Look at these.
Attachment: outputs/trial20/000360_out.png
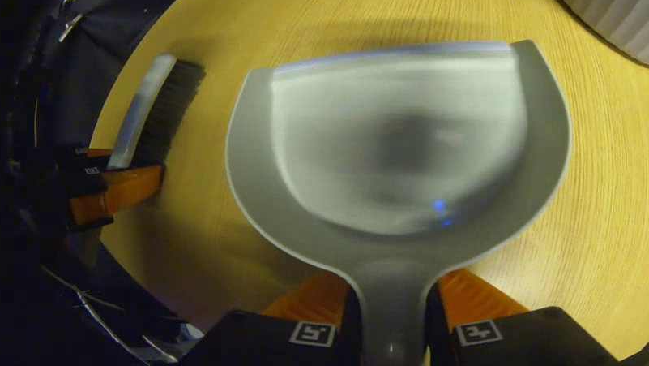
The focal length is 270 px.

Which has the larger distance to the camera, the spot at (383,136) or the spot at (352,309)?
The spot at (383,136)
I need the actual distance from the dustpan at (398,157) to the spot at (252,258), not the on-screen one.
0.150 m
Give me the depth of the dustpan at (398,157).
0.160 m
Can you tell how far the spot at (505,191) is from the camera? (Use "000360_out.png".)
0.126 m
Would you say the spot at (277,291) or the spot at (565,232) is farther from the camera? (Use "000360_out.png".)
The spot at (277,291)
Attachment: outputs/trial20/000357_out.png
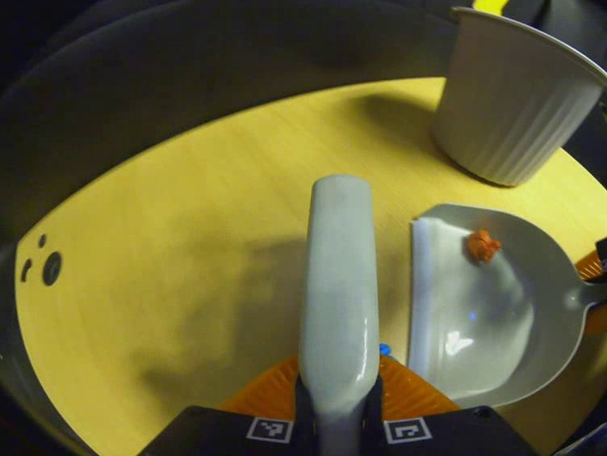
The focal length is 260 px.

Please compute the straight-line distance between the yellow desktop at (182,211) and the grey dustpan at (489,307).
0.335 m
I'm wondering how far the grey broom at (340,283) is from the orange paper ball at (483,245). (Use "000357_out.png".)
0.179 m
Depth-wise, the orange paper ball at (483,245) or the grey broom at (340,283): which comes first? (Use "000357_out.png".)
The grey broom
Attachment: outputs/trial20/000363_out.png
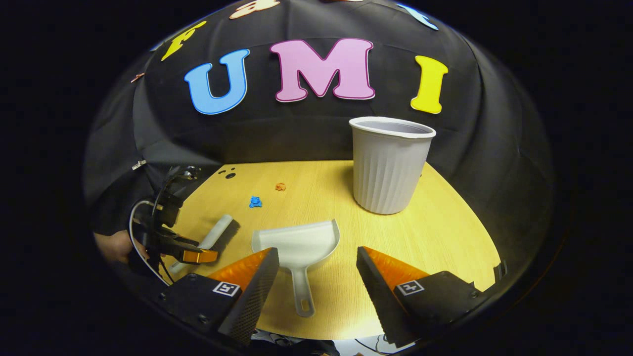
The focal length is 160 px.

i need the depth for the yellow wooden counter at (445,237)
0.266 m
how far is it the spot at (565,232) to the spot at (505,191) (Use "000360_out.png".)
0.067 m
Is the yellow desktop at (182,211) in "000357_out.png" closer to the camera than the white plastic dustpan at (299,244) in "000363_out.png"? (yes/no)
Yes
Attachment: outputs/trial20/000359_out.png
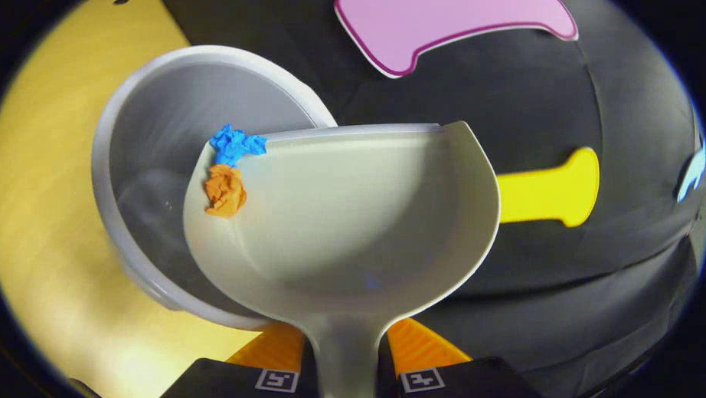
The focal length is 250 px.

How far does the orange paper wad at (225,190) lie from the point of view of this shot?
0.161 m
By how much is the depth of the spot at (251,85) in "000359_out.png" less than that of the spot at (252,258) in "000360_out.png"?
0.047 m
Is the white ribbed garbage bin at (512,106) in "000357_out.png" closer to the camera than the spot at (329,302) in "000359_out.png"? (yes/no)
No
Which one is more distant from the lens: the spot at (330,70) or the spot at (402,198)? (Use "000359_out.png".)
The spot at (330,70)
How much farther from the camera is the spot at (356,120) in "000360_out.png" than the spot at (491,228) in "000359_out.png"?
0.039 m
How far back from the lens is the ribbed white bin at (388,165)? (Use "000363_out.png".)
0.290 m
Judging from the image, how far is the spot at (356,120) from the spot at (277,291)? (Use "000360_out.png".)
0.163 m
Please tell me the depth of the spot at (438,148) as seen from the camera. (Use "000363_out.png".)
0.503 m
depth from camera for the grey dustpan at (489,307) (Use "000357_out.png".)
0.185 m
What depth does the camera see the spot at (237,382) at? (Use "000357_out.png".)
0.168 m
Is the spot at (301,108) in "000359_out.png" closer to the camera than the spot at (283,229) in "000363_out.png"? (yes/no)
Yes
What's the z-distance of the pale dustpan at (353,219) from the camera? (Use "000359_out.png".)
0.166 m
